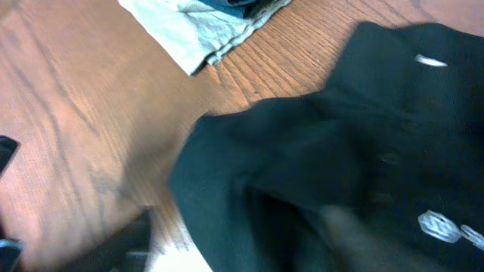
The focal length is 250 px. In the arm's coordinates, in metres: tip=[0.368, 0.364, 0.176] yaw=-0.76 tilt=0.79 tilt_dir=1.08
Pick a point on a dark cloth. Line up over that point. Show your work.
Dark cloth: at (367, 146)
Spot straight below the gripper: (274, 221)
Gap right in the image: about 0.086 m
Gap up in the image: about 0.069 m
Image right, in the arm's axes = (cos(yaw), sin(yaw)) = (cos(-0.76), sin(-0.76)) = (0.725, -0.689)
Image up, in the arm's axes = (-sin(yaw), cos(yaw)) = (0.689, 0.725)
Move = gap right * image right + gap up * image up = 0.086 * (0.725, -0.689) + 0.069 * (0.689, 0.725) = (0.110, -0.009) m
New position = tip + move = (0.368, 0.364) + (0.110, -0.009) = (0.478, 0.355) m
Distance to move = sqrt(0.110^2 + (-0.009)^2) = 0.110 m
Lined up to begin with (within 0.02 m)? 0.110 >= 0.02, so no
